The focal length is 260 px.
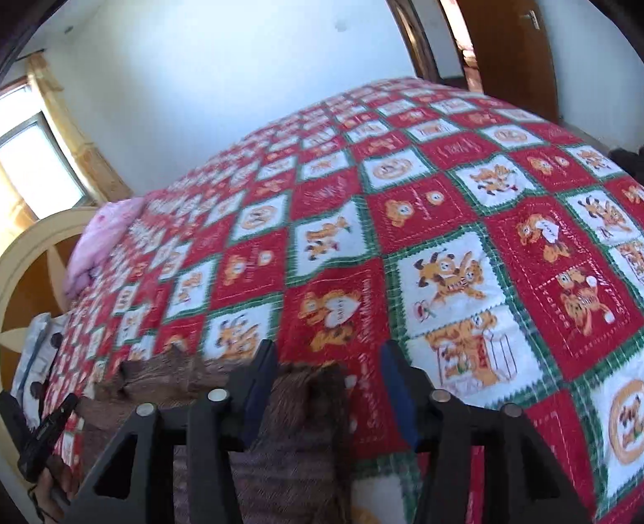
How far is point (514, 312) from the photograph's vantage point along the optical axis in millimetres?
124

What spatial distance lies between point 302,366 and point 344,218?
0.516ft

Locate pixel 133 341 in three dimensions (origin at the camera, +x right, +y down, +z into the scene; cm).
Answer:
(-28.3, 11.3, 29.2)

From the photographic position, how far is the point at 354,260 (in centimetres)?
21.8

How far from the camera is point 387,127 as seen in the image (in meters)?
0.406

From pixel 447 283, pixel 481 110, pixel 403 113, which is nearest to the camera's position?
pixel 447 283

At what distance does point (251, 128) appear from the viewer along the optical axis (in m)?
1.770

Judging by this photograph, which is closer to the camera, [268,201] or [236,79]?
[268,201]

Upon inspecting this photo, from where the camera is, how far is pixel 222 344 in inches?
8.38

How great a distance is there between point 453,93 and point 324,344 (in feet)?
2.043

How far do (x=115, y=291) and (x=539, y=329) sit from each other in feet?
2.429

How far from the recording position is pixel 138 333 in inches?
11.54

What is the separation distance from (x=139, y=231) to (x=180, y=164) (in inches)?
56.54

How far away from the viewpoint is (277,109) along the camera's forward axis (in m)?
1.698

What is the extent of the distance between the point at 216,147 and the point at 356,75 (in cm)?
124.1

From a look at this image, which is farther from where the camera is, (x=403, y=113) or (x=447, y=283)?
(x=403, y=113)

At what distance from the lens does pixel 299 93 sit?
163.4 cm

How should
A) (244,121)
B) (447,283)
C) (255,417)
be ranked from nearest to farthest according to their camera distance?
(255,417) → (447,283) → (244,121)

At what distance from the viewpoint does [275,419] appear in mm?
128

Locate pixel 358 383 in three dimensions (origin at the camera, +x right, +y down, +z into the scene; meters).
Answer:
(0.022, 0.074, 0.144)

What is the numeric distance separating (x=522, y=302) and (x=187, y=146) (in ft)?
7.520

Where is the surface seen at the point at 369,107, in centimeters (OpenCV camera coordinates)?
(11.3, -37.9, 53.7)

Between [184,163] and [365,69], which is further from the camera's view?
[184,163]
